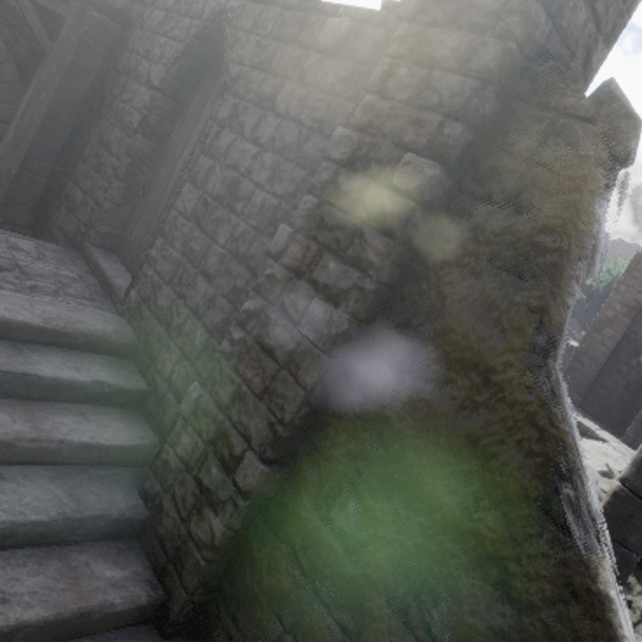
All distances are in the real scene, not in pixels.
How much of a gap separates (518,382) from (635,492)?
2922 millimetres

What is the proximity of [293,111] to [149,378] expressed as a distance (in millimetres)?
3583

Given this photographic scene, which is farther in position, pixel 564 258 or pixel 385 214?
pixel 385 214

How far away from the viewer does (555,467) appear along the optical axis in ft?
11.8

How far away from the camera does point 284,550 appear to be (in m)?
4.88

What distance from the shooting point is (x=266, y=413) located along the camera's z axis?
500 centimetres

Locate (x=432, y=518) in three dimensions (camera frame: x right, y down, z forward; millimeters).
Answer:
(799, 1362, 3988)

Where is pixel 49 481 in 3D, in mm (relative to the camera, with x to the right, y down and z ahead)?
(-2431, 1428, 5532)

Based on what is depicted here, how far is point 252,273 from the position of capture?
606cm

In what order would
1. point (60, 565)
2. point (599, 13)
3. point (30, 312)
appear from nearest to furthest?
point (599, 13)
point (60, 565)
point (30, 312)

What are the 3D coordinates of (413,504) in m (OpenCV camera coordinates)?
(0.69, 1.30, 4.12)

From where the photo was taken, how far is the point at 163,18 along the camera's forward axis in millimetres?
9026

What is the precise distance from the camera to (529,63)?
4215 millimetres

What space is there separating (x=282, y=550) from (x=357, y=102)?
13.0ft

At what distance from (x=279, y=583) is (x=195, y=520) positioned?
0.99 metres

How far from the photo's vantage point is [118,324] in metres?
7.52

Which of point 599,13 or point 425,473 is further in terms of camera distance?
point 599,13

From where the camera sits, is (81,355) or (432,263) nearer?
(432,263)

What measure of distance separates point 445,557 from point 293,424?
1.60m

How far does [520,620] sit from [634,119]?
3.47 metres

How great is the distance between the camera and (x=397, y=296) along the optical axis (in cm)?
466

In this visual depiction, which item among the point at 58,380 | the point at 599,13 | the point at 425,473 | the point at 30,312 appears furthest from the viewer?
the point at 30,312

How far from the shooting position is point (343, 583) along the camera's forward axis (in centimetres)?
440
